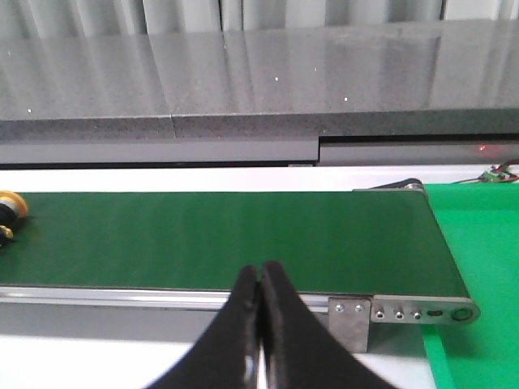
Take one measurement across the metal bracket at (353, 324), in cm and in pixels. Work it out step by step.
True span ~ 3.3 cm
Edges: (328, 324), (369, 324)
Span in pixels = 369 - 328 = 41 px
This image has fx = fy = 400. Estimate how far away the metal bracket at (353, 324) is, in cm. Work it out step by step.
Depth = focal length * true span / span in pixels = 400 * 3.3 / 41 = 32.2 cm
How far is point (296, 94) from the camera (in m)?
0.642
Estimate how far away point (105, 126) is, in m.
0.618
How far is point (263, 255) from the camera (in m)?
0.366
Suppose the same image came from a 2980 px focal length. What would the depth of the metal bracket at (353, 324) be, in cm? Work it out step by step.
Depth = focal length * true span / span in pixels = 2980 * 3.3 / 41 = 239.9 cm
